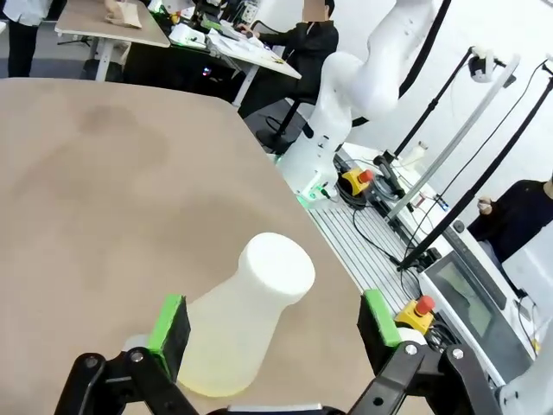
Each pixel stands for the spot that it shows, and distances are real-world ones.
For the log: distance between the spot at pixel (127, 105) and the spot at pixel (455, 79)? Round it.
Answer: ~257 cm.
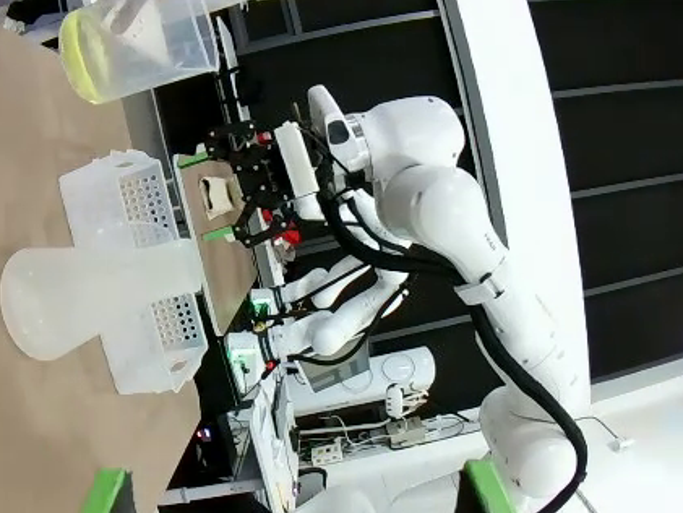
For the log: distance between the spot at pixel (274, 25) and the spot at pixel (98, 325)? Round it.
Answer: ~401 cm.
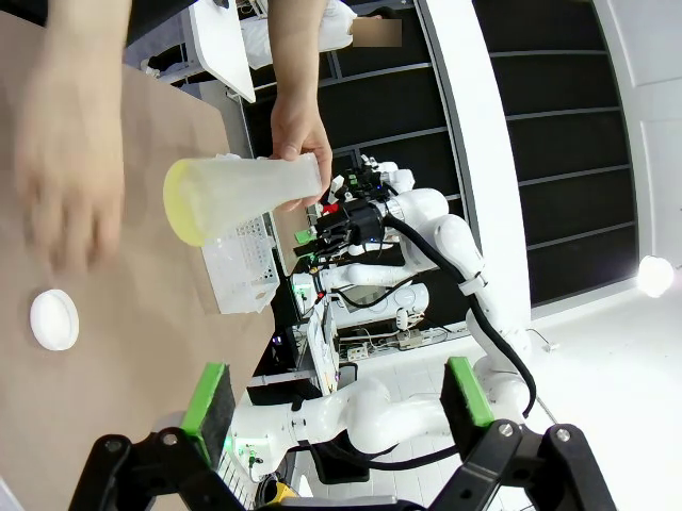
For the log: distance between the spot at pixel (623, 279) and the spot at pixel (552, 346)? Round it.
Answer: ~205 cm.
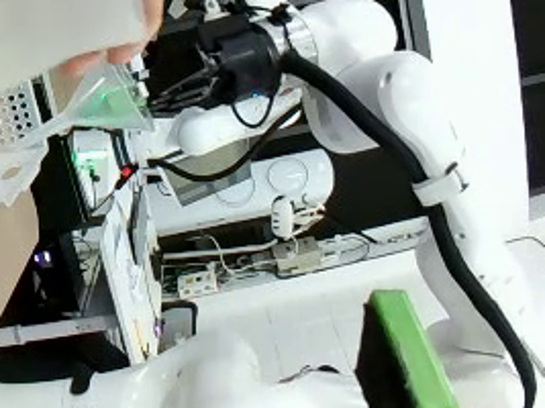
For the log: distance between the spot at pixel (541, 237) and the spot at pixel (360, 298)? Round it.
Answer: ~141 cm.
